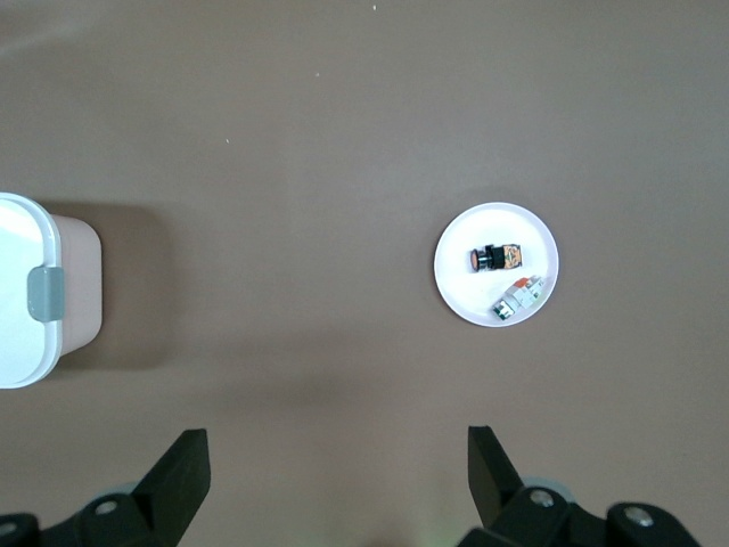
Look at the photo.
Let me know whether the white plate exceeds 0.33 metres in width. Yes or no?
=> no
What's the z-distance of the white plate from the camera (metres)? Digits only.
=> 0.669
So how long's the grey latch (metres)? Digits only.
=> 0.065
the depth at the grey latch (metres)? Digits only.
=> 0.518
